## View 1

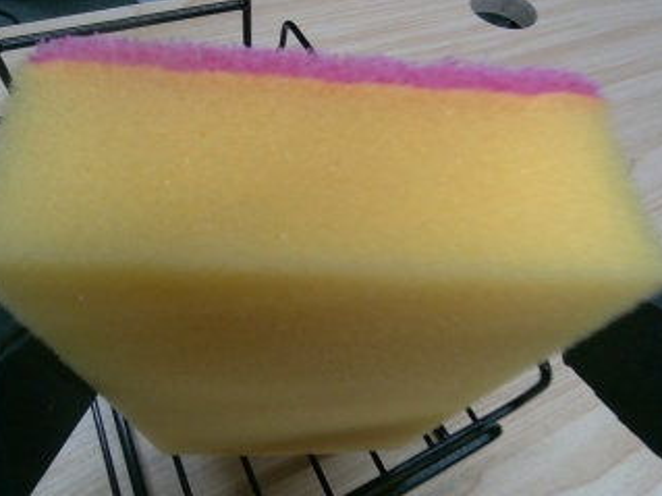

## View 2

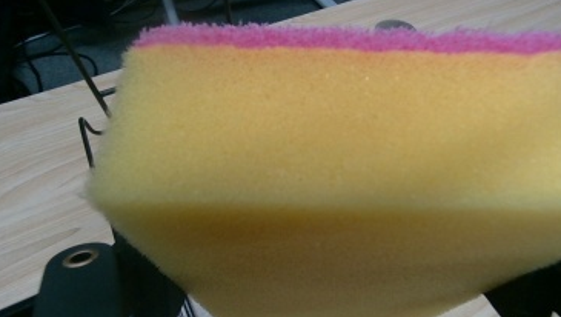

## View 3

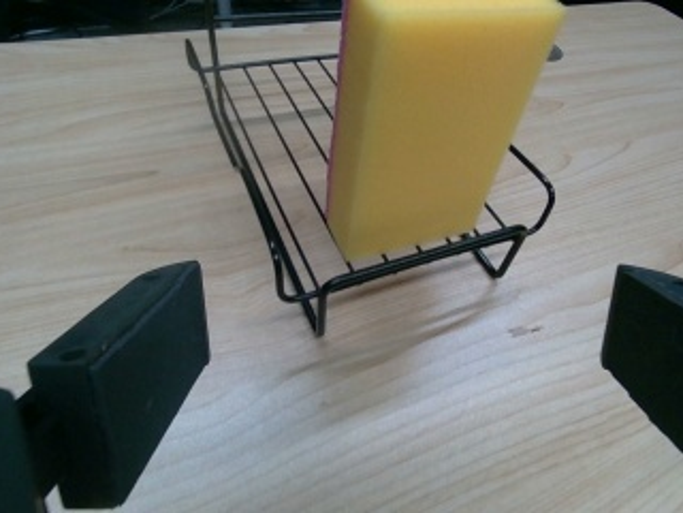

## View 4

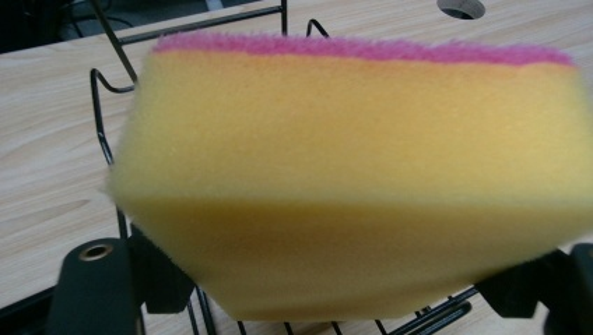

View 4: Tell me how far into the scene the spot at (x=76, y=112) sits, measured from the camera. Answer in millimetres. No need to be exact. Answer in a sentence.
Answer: The distance from the camera to the spot at (x=76, y=112) is 229 millimeters.
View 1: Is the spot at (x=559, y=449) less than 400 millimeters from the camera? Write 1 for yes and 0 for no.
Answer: 1
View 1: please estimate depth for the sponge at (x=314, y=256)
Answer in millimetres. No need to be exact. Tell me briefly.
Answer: The depth of the sponge at (x=314, y=256) is 43 millimeters.
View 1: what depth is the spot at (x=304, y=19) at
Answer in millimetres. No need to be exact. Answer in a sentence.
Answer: The distance from the camera to the spot at (x=304, y=19) is 305 millimeters.
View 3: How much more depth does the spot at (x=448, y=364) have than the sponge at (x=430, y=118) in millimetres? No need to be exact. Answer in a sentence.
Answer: The spot at (x=448, y=364) is more remote from the camera than the sponge at (x=430, y=118) by 58 millimeters.
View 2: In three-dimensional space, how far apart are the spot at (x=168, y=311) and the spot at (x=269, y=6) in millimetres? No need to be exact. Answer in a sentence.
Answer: The direct distance between the spot at (x=168, y=311) and the spot at (x=269, y=6) works out to 1873 millimeters.
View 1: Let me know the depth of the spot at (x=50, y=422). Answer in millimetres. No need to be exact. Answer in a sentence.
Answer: From the lens, the spot at (x=50, y=422) is about 67 millimeters away.
